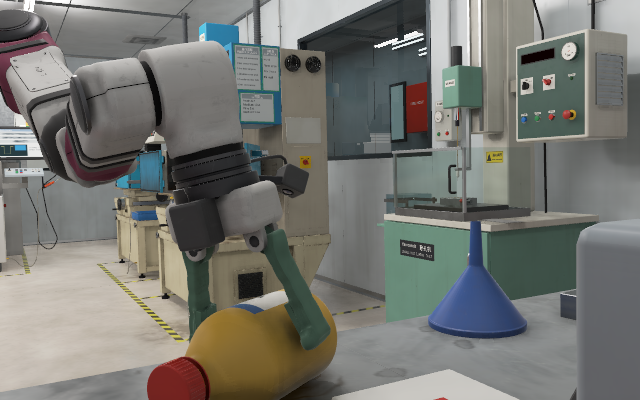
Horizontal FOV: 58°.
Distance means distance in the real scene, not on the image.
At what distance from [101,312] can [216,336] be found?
4.304 metres

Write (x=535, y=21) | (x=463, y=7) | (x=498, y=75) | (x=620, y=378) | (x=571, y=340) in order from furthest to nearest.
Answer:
(x=463, y=7) > (x=535, y=21) > (x=498, y=75) > (x=571, y=340) > (x=620, y=378)

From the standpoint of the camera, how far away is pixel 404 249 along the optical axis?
2946mm

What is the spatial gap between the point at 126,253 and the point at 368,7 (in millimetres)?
3801

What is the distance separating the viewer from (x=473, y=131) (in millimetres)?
2963

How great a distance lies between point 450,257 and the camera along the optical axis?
8.667ft

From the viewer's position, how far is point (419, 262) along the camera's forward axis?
9.329 ft

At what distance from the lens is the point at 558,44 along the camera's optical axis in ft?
8.040

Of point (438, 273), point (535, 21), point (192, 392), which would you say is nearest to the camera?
point (192, 392)

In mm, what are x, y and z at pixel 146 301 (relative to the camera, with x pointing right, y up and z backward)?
(-1408, -823, -4702)

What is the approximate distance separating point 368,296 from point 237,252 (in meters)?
1.316

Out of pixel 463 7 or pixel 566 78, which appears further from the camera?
pixel 463 7

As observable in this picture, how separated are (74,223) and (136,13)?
3.816 metres

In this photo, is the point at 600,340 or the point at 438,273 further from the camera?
the point at 438,273

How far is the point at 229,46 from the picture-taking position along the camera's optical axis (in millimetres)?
3806

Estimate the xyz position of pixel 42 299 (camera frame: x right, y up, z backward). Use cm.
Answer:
(-233.3, -83.7, -487.4)

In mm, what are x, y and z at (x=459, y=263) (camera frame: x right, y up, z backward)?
(624, -284, -2591)

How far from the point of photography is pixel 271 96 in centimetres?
392.3

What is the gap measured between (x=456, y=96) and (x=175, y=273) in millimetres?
2637

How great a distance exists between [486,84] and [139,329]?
8.784ft

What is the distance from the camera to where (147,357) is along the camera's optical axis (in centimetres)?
327.6

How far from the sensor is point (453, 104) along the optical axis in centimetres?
282.9
